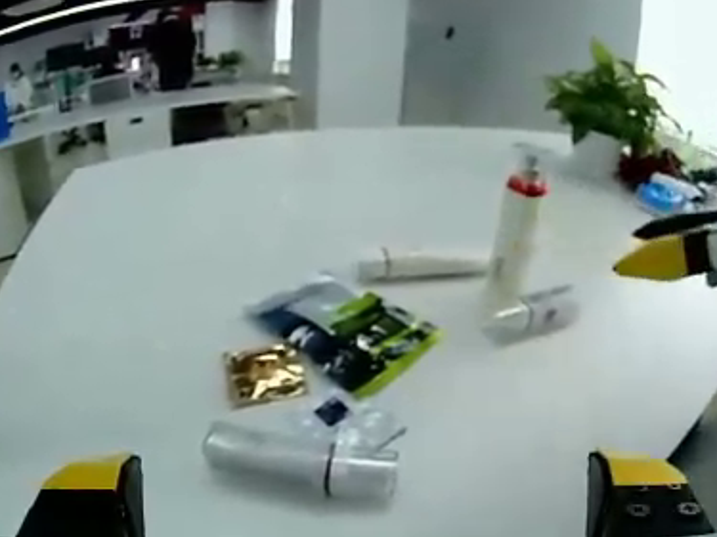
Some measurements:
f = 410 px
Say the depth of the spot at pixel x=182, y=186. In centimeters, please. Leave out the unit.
72.1
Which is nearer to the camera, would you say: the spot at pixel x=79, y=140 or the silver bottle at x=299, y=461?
silver bottle at x=299, y=461
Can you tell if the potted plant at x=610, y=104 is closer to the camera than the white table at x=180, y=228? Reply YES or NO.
NO
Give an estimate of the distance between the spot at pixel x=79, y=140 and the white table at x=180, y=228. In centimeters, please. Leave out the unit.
469.5
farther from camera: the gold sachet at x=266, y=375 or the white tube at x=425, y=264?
white tube
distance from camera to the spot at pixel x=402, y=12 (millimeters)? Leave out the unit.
2568
